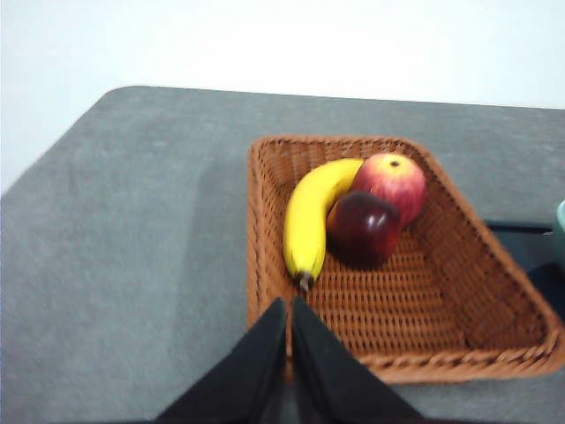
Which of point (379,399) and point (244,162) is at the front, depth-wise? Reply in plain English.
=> Point (379,399) is the nearer one.
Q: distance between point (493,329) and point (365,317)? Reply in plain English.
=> My estimate is 88mm.
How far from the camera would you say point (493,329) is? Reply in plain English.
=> Maybe 284mm.
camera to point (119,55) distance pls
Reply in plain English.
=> Around 675mm.
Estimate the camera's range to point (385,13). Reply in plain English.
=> Roughly 651mm.
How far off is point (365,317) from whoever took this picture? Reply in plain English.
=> 311mm, roughly.
